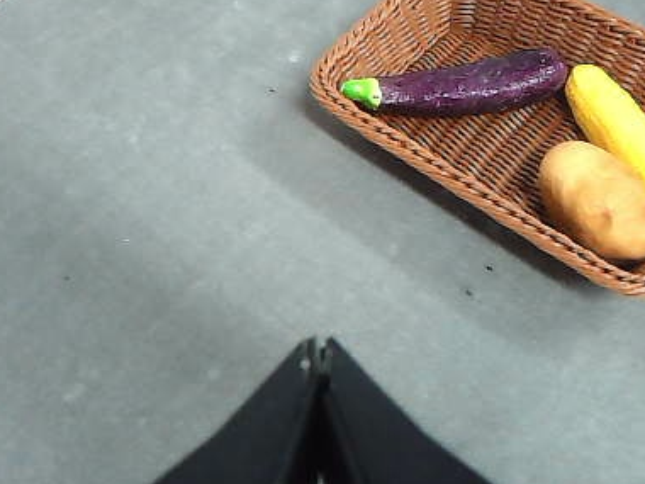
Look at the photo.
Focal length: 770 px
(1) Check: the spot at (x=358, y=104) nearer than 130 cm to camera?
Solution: yes
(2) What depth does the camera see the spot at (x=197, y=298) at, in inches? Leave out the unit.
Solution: 22.1
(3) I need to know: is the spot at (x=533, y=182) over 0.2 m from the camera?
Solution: yes
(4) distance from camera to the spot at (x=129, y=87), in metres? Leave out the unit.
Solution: 0.674
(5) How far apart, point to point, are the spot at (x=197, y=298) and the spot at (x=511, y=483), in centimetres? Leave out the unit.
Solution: 24.6
